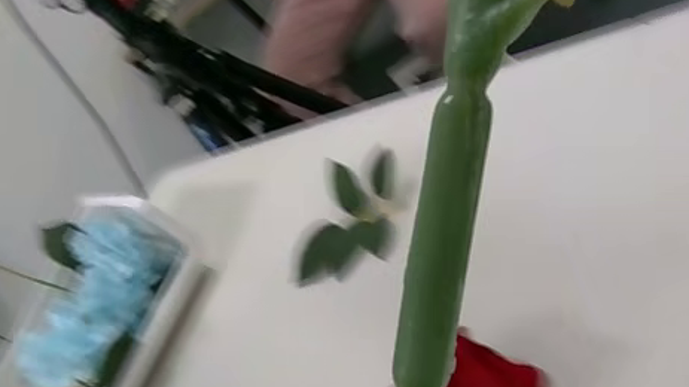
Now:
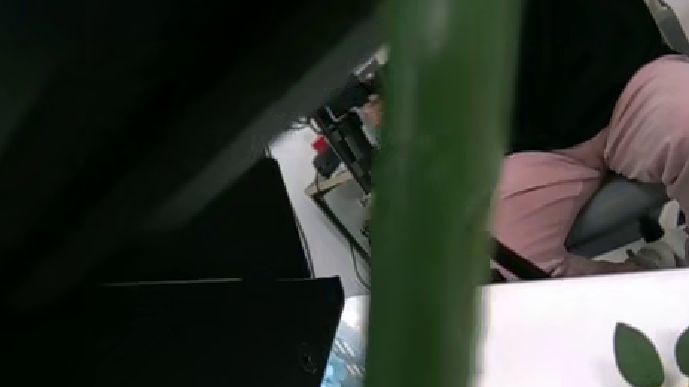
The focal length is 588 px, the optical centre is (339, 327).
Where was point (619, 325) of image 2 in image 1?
[334, 164]
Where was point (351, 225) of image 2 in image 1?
hidden
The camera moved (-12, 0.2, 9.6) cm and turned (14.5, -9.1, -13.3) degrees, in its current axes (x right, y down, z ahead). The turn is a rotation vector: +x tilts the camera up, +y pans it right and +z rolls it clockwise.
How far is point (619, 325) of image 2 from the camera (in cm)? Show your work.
Match in image 1: (334, 164)
Lens distortion: small
With the camera's turn undone = (334, 164) rotated by (-14.5, 9.1, 13.3) degrees = (446, 328)
Parallax in x = 446 - 619 = -173 px
Pixels from centre = 446 - 339 = 107 px
Depth = (focal length * move right - pixels from centre * move ahead) / parallax = (588 * (-12) - 107 * 9.6) / (-173) = (-7056 - 1027.2) / (-173) = -8083.2 / (-173) = 46.7 cm
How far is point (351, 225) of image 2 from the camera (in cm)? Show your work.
Match in image 1: hidden, so can't triangulate
Depth: about 257.8 cm
